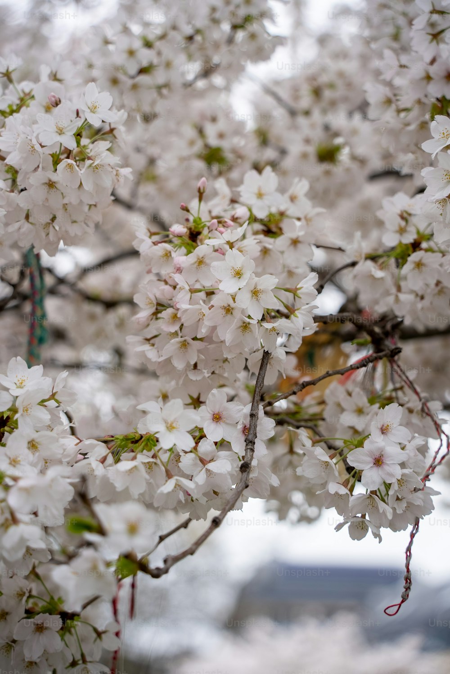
gripper aperture needed for the teal ribbon, in mm? Digits only. -> 14
The white flower @ column 124, row 528 — how wide is it in reality, in mm? Digits only. -> 39
Give the 3D distance separating the white flower @ column 124, row 528 and the teal ribbon @ column 36, row 309. (Unit: mm) Digits only. -> 437
Which of the white flower @ column 124, row 528 and the teal ribbon is at the greater distance from the camera? -> teal ribbon
